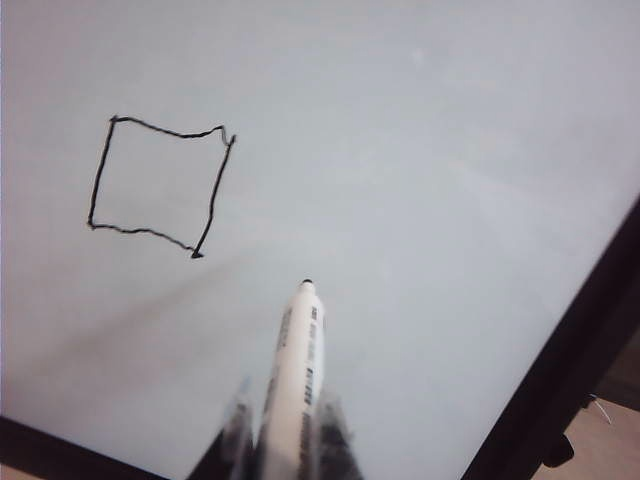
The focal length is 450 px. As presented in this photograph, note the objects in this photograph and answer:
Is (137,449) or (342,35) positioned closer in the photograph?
(342,35)

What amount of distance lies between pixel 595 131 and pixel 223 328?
0.879 feet

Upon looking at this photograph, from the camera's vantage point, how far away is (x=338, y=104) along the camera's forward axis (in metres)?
0.27

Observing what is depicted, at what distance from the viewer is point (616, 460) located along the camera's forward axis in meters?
1.69

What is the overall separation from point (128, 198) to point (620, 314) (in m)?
0.32

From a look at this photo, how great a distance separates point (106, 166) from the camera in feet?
0.99

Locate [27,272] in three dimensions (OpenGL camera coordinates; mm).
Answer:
(-222, -25, -340)

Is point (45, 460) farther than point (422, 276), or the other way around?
point (45, 460)

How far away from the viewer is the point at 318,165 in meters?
0.28

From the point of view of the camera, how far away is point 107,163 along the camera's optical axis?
0.988 ft

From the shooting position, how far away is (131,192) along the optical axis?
12.04 inches

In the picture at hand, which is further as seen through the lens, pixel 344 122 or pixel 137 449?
pixel 137 449

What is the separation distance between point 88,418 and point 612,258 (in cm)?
40.8

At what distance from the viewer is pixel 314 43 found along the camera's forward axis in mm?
258

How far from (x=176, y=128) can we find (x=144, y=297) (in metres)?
0.13

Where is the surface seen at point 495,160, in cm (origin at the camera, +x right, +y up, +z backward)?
(9.8, 4.5, -26.5)

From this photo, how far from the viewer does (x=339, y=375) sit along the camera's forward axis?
33.2 cm
